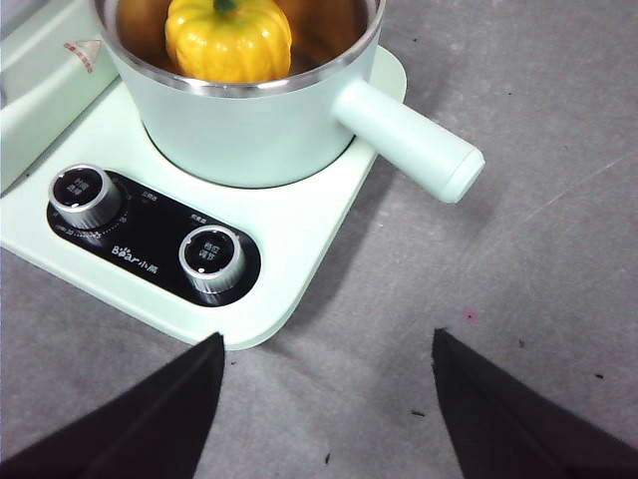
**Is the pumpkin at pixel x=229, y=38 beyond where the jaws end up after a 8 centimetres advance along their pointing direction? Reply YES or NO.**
YES

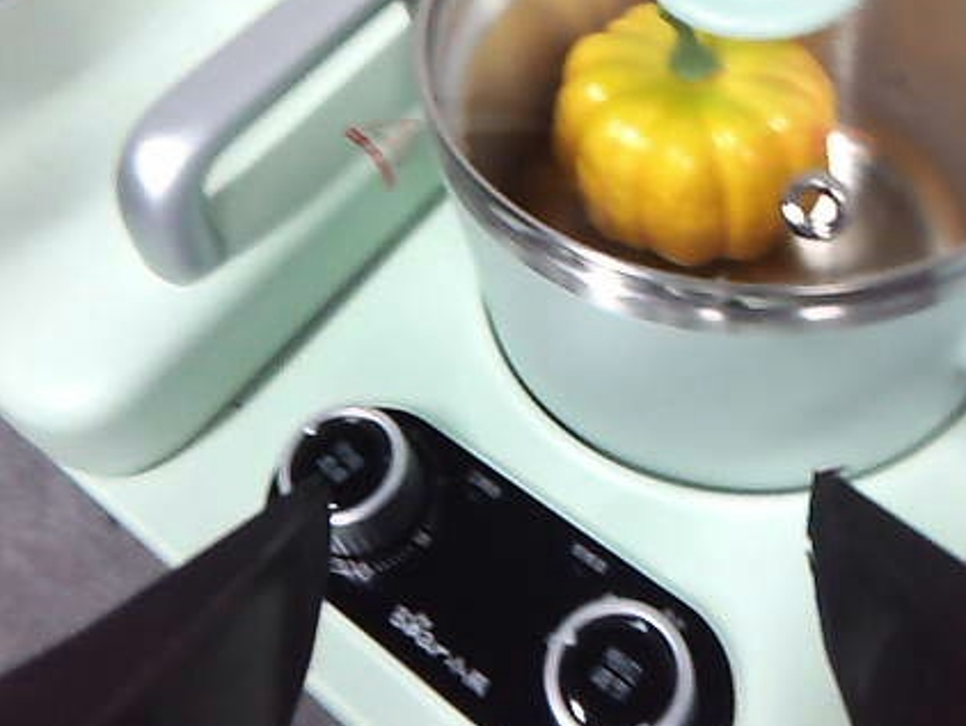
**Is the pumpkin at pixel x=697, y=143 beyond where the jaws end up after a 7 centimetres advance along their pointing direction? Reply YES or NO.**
YES

